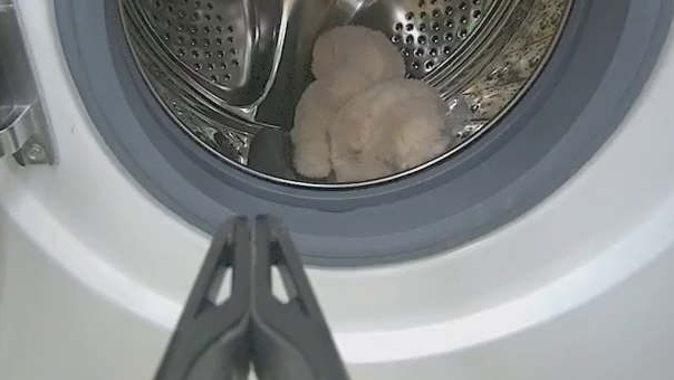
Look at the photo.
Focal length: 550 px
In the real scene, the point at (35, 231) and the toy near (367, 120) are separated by 324 millimeters, point to point.
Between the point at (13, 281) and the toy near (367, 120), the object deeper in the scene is the toy near (367, 120).
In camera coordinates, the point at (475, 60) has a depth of 704 millimeters.
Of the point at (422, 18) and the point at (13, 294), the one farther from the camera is the point at (422, 18).
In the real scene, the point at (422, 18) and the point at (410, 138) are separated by 269 millimeters, point to point.
